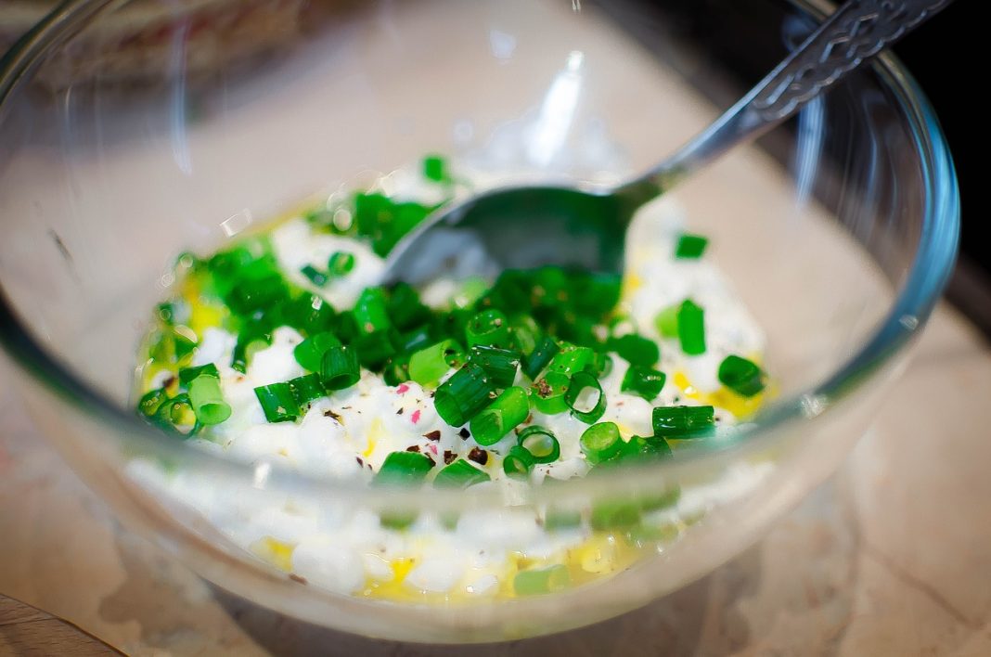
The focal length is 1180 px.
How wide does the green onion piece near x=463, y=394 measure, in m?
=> I'd say 0.01 m.
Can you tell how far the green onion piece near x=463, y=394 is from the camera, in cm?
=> Roughly 24 cm from the viewpoint.
